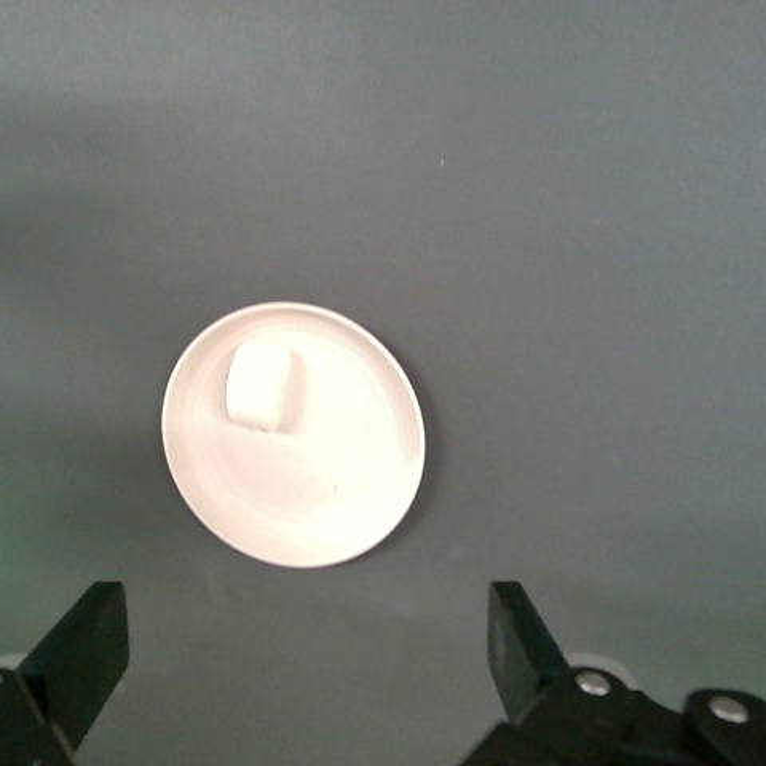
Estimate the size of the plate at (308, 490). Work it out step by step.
Physical size: about 19.8 cm
Edge pixels: (292, 304), (292, 565)
Size in the image = 565 - 304 = 261 px
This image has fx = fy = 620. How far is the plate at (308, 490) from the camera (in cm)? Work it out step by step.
Depth = focal length * physical size / size in the image = 620 * 19.8 / 261 = 47.0 cm
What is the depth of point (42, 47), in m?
0.448
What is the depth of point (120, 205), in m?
0.460
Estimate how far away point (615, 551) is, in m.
0.442
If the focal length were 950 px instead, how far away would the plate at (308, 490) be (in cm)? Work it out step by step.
Depth = focal length * physical size / size in the image = 950 * 19.8 / 261 = 72.1 cm
